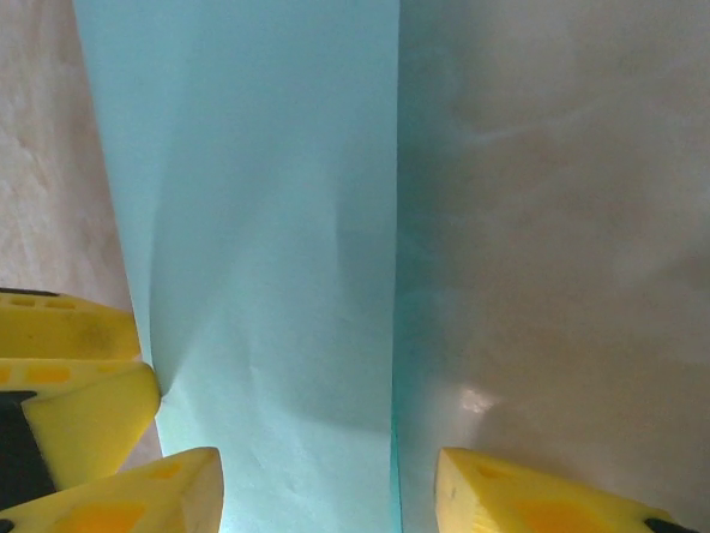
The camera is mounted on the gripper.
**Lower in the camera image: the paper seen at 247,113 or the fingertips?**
The fingertips.

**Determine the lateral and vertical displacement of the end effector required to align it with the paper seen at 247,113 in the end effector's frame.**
Left by 0.019 metres / up by 0.063 metres.

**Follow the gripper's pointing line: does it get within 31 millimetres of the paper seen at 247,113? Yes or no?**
no

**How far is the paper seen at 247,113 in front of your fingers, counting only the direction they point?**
Approximately 0.046 metres.

